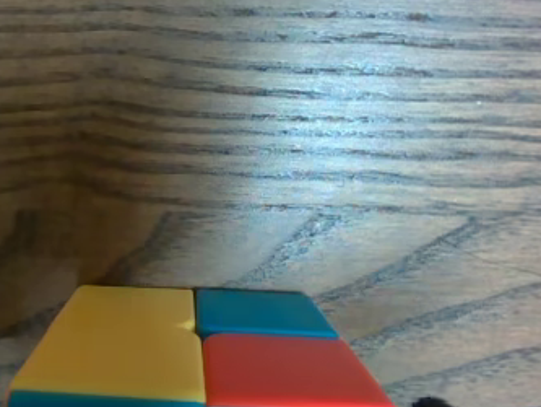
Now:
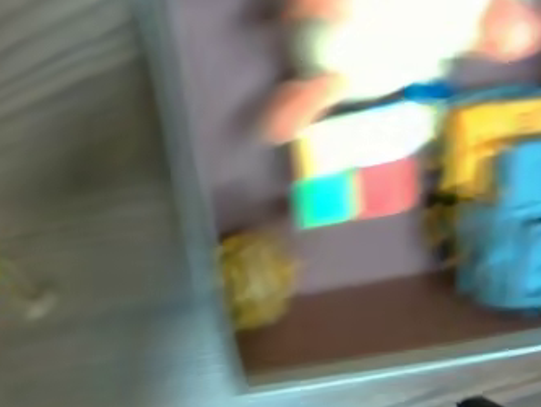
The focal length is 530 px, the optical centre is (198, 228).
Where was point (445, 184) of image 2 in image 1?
out of view
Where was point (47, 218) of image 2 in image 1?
out of view
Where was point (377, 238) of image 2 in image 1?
out of view
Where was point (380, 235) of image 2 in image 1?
out of view
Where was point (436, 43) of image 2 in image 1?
out of view
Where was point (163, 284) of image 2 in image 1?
out of view
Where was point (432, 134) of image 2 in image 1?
out of view
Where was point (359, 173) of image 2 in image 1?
out of view
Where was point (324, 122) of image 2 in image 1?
out of view
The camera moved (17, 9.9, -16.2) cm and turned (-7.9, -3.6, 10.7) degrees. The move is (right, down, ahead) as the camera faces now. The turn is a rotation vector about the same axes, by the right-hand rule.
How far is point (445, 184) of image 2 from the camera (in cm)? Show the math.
Match in image 1: out of view, so can't triangulate
Depth by eye ≈ 26.9 cm
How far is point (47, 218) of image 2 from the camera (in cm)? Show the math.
Match in image 1: out of view, so can't triangulate
Depth by eye ≈ 30.7 cm
